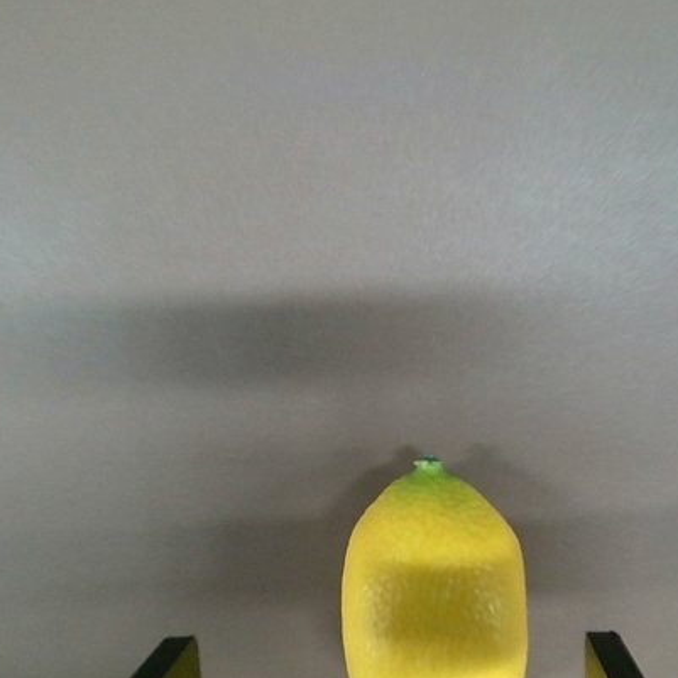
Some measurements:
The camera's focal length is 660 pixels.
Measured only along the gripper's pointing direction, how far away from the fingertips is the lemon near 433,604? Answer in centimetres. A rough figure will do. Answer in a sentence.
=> Ignoring sideways offset, the lemon near 433,604 is ahead of the fingertips along the tool axis by 2 cm.
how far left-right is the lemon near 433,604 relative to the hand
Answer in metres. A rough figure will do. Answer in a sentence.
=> The left/right gap between the gripper fingers and the lemon near 433,604 measures 0.01 m to the right.
